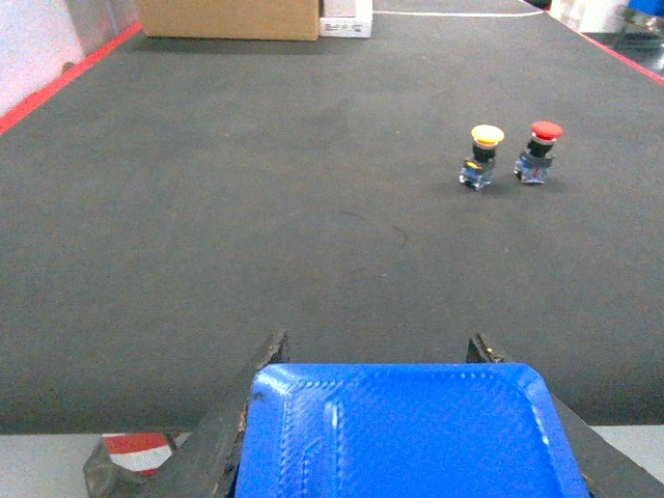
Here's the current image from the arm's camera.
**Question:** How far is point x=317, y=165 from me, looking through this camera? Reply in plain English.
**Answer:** The range from the camera to point x=317, y=165 is 61.6 centimetres.

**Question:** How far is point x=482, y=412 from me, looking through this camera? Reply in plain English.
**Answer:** The range from the camera to point x=482, y=412 is 6.7 centimetres.

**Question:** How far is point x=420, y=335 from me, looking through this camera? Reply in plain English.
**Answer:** The range from the camera to point x=420, y=335 is 38.7 centimetres.

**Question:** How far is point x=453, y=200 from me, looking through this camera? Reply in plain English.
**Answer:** The range from the camera to point x=453, y=200 is 54.9 centimetres.

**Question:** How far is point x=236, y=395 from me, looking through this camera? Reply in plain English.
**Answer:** The range from the camera to point x=236, y=395 is 7.1 centimetres.

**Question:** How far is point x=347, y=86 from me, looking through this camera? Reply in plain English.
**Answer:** The range from the camera to point x=347, y=86 is 86.1 centimetres.

